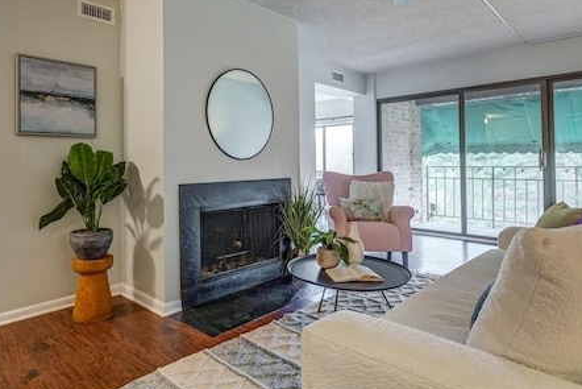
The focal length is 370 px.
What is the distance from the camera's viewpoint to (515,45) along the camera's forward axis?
4967 mm

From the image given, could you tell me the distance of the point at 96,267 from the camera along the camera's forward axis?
2390mm

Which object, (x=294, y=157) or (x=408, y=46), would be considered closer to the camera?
(x=294, y=157)

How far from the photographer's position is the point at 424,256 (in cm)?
448

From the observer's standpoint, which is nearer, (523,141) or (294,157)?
(294,157)

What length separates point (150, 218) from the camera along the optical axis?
2.68 metres

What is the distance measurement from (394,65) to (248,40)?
3.20 m

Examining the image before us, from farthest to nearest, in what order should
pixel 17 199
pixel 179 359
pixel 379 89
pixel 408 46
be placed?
1. pixel 379 89
2. pixel 408 46
3. pixel 17 199
4. pixel 179 359

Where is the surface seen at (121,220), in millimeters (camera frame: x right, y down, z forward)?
(-1412, 218, 2906)

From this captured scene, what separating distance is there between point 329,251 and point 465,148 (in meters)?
3.93

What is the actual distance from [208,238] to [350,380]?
2.19 m

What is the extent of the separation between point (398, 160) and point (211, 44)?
4099mm

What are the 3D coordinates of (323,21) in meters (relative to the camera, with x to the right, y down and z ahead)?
(0.31, -1.79, 3.77)

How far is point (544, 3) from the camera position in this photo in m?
3.63

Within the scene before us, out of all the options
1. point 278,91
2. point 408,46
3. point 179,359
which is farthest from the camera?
point 408,46

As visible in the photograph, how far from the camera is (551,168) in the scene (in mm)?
4994

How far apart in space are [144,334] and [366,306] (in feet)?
5.05

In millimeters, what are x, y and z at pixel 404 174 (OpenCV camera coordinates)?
(1756, -335, 6152)

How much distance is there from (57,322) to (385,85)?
5464 millimetres

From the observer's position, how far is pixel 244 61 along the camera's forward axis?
3.14m

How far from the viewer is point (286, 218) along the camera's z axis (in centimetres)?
356

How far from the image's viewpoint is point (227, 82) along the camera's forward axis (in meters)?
2.98
